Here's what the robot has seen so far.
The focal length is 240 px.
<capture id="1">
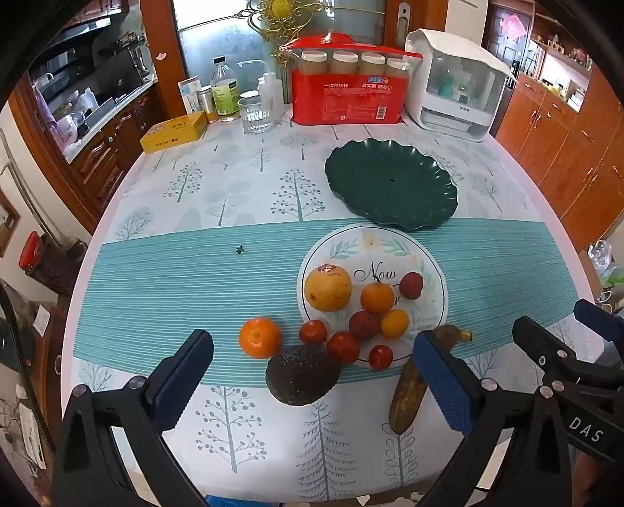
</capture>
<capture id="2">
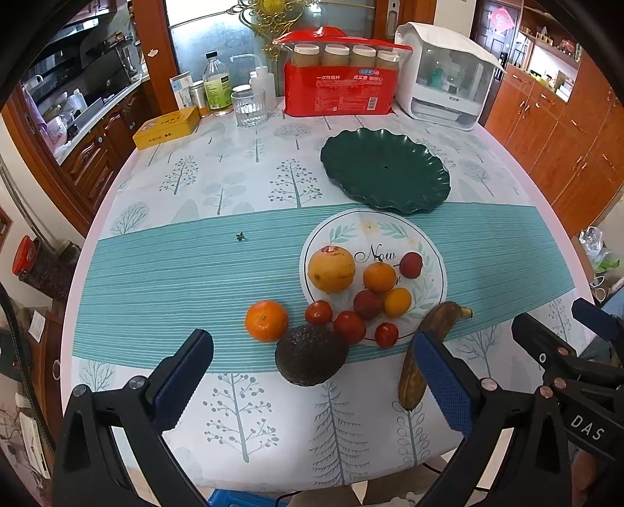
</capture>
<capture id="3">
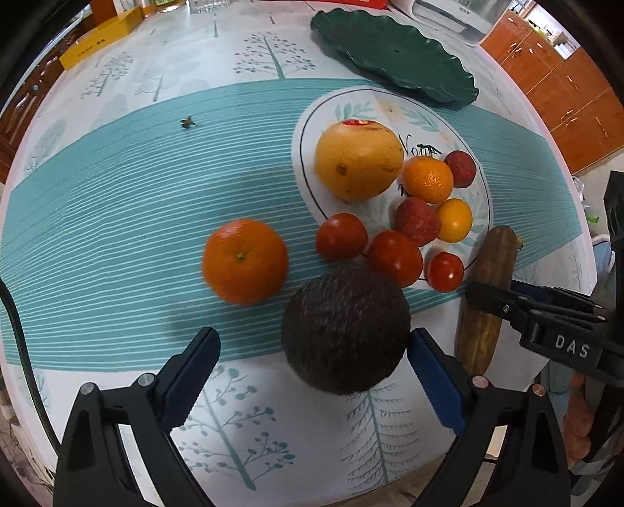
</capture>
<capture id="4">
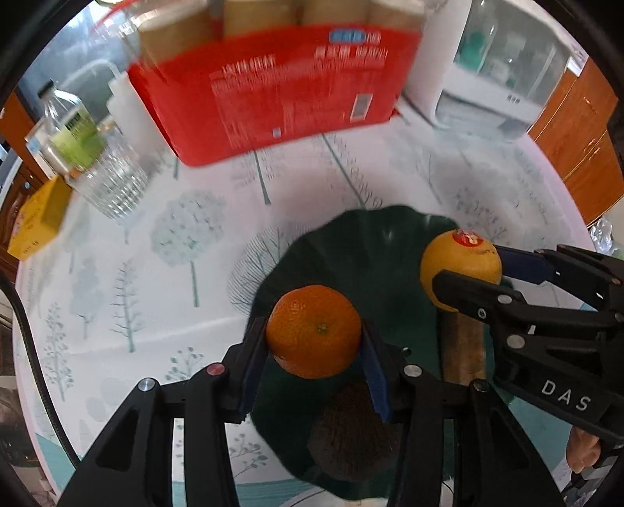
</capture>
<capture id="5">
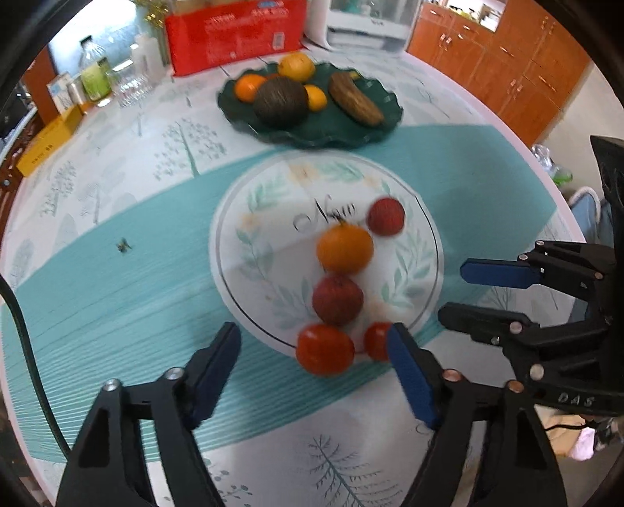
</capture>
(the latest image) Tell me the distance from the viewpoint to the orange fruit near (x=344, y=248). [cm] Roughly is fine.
Somewhere near 15cm.
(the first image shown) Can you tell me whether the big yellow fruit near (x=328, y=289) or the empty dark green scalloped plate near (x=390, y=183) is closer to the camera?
The big yellow fruit, it seems.
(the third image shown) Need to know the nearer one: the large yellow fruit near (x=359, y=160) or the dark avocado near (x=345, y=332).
The dark avocado.
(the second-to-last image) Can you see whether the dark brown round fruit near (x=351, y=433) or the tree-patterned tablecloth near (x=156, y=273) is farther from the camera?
the tree-patterned tablecloth
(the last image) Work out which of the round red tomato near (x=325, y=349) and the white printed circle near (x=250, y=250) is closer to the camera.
the round red tomato
